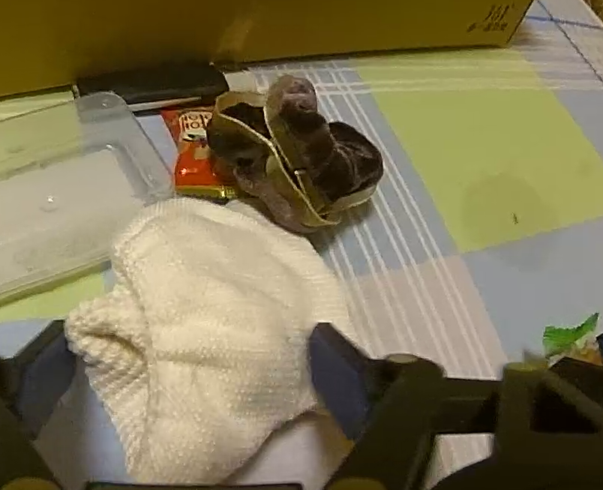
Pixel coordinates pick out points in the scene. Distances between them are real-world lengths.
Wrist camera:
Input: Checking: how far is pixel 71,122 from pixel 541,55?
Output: ~319 mm
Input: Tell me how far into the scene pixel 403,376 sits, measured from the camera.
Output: ~102 mm
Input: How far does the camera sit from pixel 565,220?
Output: ~270 mm
